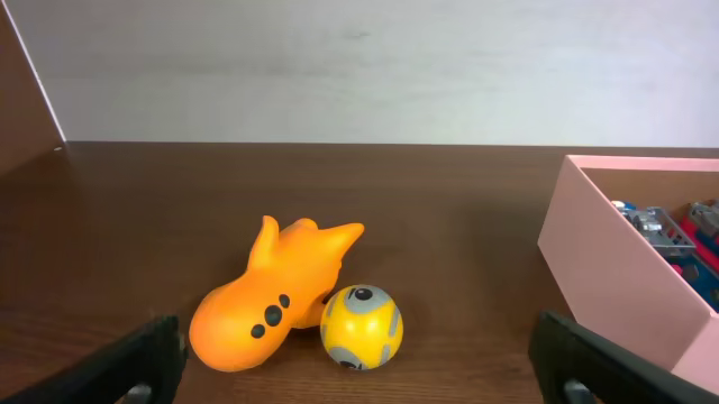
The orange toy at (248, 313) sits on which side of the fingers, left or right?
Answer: left
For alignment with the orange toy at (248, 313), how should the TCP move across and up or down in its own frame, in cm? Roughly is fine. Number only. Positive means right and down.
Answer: (-7, 10)
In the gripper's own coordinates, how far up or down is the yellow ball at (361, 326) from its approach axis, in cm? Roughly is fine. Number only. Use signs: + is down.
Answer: 11
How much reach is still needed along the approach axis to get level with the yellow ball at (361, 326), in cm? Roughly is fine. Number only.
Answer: 11
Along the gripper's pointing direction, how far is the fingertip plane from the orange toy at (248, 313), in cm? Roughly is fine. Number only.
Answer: 11
